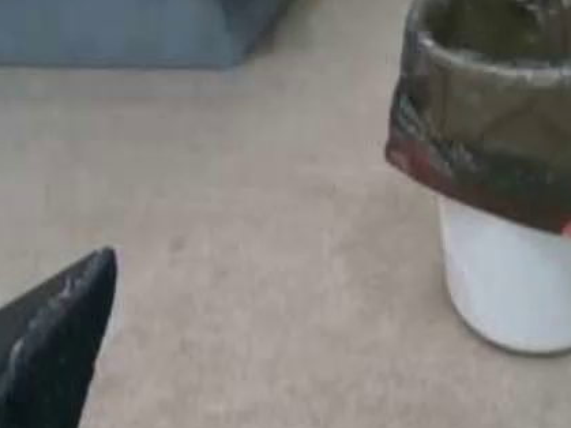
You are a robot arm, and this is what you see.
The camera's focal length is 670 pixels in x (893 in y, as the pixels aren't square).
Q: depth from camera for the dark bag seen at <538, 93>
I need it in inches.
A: ~21.1 inches
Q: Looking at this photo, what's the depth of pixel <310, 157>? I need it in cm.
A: ~102.9 centimeters
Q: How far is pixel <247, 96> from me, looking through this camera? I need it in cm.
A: ~120.1 centimeters
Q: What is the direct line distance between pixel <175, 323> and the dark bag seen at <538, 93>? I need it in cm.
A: ~47.8 centimeters
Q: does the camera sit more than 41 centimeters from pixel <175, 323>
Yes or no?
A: Yes
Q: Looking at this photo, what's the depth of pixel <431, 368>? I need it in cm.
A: ~69.4 centimeters
